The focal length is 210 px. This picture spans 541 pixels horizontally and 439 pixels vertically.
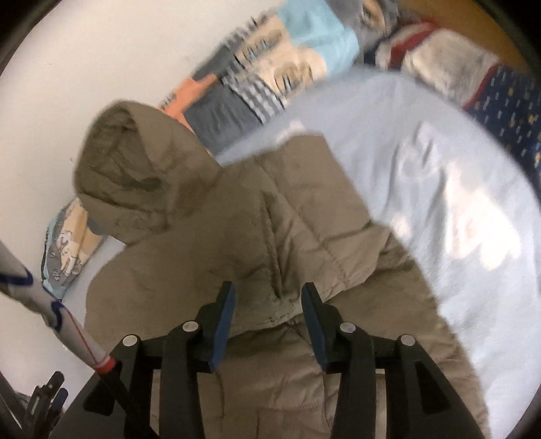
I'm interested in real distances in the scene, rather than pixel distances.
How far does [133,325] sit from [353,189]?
0.290 m

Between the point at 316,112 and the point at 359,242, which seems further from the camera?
the point at 316,112

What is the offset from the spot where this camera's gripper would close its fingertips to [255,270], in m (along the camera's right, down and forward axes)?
(-0.011, -0.005, 0.047)

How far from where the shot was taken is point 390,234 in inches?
6.31

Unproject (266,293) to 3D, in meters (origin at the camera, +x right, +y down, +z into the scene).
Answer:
(-0.001, 0.050, 0.167)

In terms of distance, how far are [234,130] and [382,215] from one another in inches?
12.47

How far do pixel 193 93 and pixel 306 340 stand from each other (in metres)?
0.543

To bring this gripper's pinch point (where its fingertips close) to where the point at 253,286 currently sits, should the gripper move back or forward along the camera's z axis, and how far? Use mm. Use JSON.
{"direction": "forward", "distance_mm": 42}

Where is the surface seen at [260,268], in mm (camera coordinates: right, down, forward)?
(-6, 30, 175)

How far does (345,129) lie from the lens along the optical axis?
297 millimetres

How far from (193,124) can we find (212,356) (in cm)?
42.4

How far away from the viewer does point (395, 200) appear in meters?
0.202

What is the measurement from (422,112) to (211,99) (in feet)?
1.388

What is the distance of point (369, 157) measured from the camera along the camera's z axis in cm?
24.7

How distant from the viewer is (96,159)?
0.289m

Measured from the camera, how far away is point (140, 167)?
0.337 m

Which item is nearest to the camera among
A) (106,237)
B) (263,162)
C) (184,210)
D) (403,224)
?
(403,224)

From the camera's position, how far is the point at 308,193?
19.0cm

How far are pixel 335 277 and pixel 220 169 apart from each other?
260mm

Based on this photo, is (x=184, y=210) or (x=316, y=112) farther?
(x=316, y=112)

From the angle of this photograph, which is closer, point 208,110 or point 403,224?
point 403,224

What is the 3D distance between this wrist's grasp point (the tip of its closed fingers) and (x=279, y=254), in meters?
0.051

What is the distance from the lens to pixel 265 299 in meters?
0.166

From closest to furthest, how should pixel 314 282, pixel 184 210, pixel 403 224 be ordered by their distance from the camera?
pixel 314 282 → pixel 403 224 → pixel 184 210

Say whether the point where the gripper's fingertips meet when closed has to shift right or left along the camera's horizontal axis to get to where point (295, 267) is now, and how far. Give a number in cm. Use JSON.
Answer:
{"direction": "right", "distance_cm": 2.2}

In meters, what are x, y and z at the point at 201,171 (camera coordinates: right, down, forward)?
(-0.104, -0.099, 0.309)

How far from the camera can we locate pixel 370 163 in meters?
0.241
